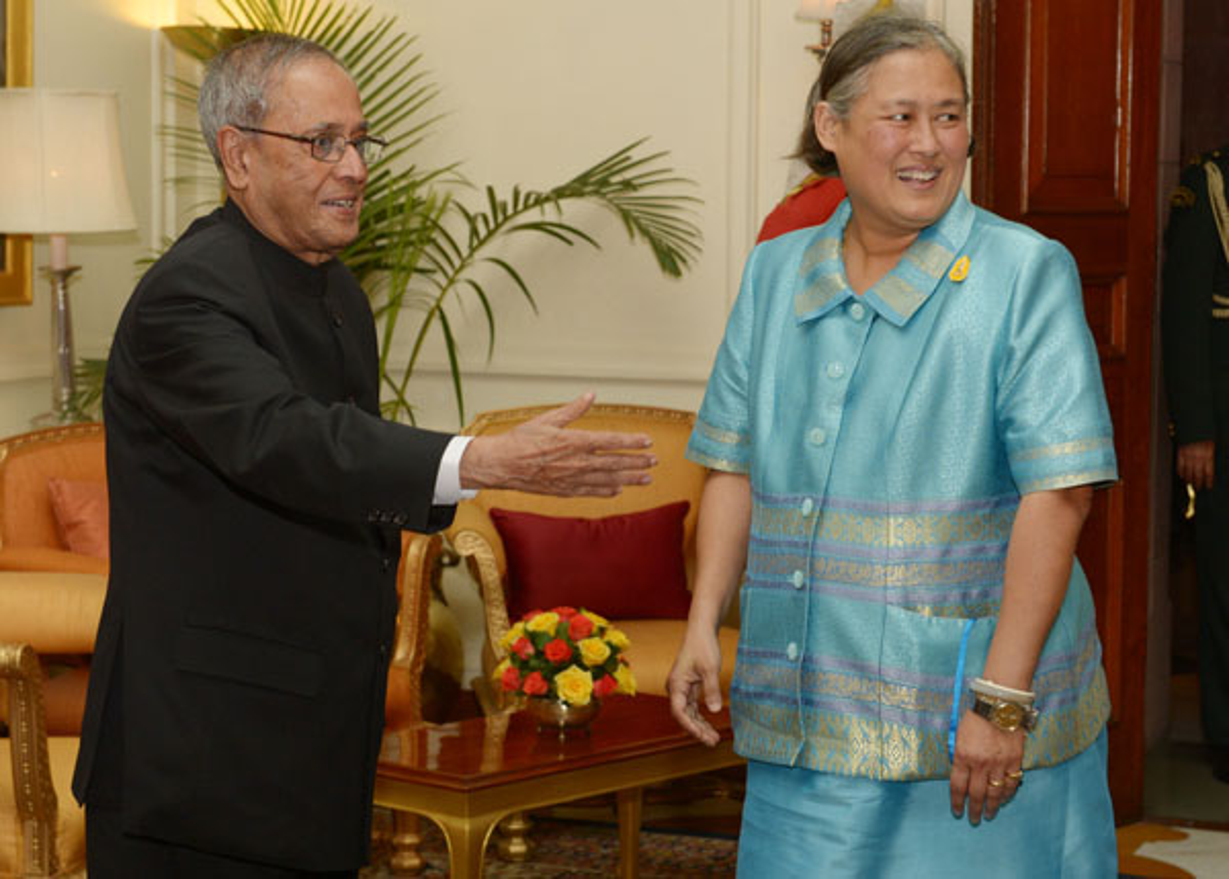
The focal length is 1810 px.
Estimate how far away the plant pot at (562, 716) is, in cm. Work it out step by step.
Edges: (524, 708), (598, 712)
Physical span ≈ 15.1 cm
Span in pixels = √((598 − 524)² + (712 − 708)²) = 74 px
Distance from the camera = focal length × physical span ÷ span in pixels = 1810 × 15.1 ÷ 74 = 369.3 cm
